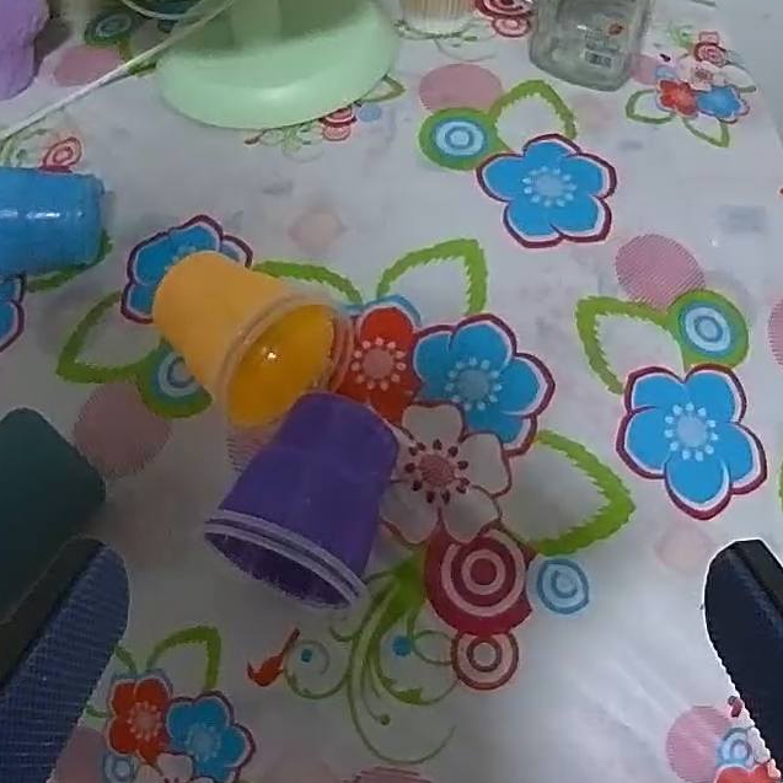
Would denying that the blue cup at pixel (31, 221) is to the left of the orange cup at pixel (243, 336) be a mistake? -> Yes.
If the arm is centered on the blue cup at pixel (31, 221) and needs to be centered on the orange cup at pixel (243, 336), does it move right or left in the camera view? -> Right.
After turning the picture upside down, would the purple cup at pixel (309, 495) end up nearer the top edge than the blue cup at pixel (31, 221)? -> Yes.
